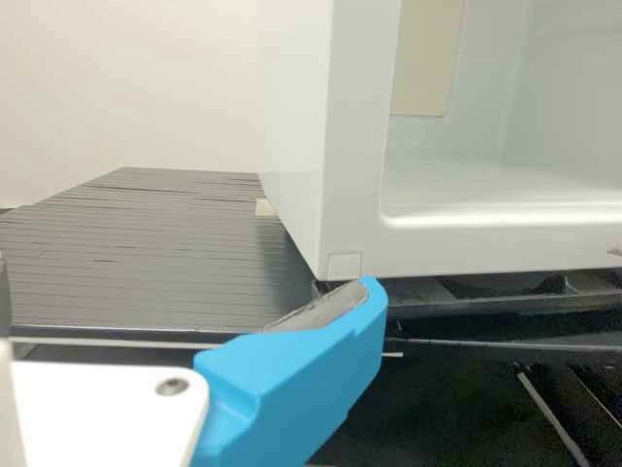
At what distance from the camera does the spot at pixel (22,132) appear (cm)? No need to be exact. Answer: 84cm.
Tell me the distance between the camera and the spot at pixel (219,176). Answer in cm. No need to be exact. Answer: 75cm.
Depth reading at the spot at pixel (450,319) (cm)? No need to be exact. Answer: 28cm.
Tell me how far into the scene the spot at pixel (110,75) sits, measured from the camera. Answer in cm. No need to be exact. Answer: 81cm.
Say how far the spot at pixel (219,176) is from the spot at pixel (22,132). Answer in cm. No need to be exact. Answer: 41cm.
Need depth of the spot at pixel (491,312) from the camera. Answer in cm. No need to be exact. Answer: 25cm.
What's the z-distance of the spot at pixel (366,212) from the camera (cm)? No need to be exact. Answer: 23cm.
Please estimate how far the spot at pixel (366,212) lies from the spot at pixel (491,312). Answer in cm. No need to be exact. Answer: 9cm.
